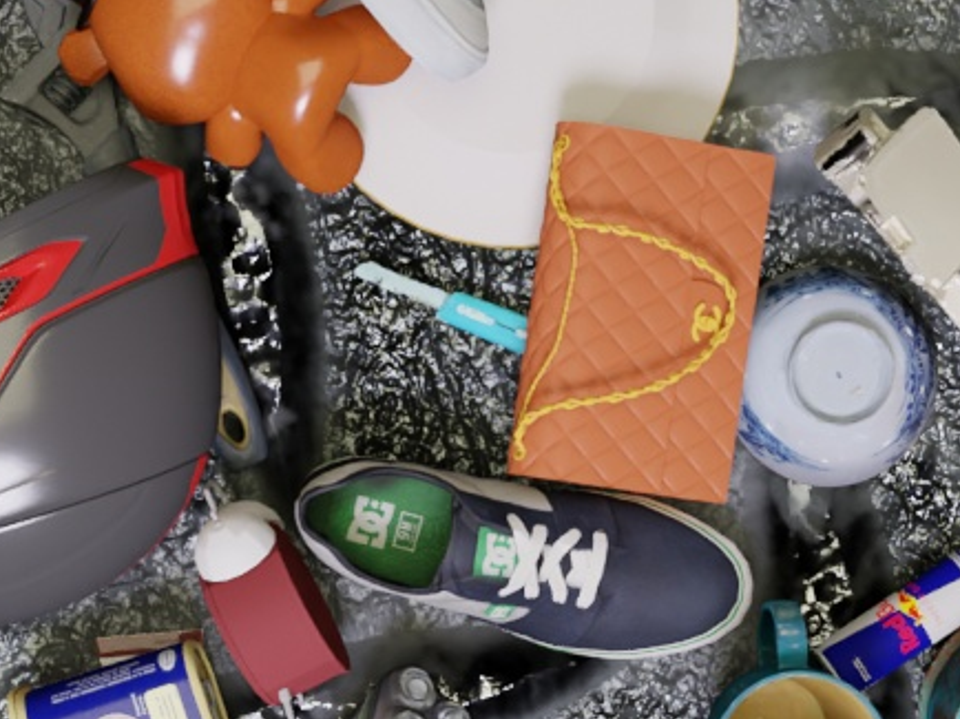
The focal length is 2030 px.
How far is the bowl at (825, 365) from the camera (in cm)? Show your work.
Opposite edges: (833, 268), (833, 487)
Real span ≈ 11.0 cm
Apparent span = 487 − 268 = 219 px
Depth = focal length × real span ÷ apparent span = 2030 × 11.0 ÷ 219 = 102.0 cm
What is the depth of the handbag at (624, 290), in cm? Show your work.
Opposite edges: (667, 135), (614, 492)
Real span ≈ 17.7 cm
Apparent span = √((667 − 614)² + (492 − 135)²) = 361 px
Depth = focal length × real span ÷ apparent span = 2030 × 17.7 ÷ 361 = 99.5 cm
